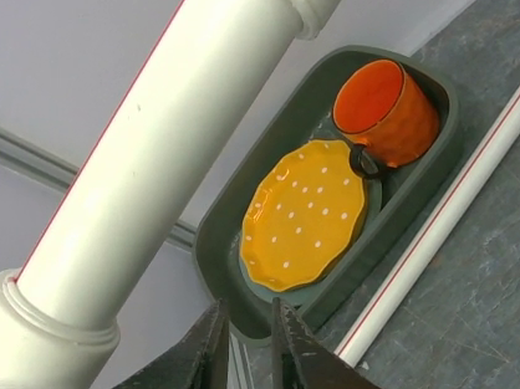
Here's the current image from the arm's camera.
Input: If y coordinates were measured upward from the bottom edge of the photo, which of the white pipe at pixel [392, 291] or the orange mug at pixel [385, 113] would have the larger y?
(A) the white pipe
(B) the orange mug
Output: B
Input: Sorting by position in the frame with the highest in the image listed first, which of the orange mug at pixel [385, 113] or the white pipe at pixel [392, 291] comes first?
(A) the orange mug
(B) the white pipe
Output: A
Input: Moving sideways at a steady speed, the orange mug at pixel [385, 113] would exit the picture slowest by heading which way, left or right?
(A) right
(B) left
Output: B
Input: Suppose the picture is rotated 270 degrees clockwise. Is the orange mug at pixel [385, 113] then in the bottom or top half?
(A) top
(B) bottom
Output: A
